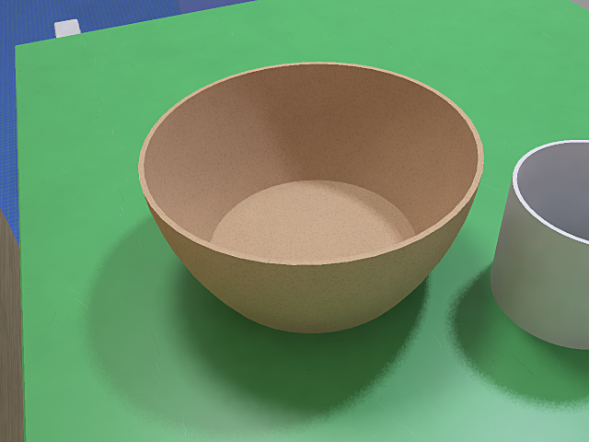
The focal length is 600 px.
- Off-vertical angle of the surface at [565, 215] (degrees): 1°
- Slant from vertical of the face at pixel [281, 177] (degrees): 27°
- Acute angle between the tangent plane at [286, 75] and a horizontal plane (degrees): 87°
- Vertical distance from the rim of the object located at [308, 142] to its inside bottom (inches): 4.1 in
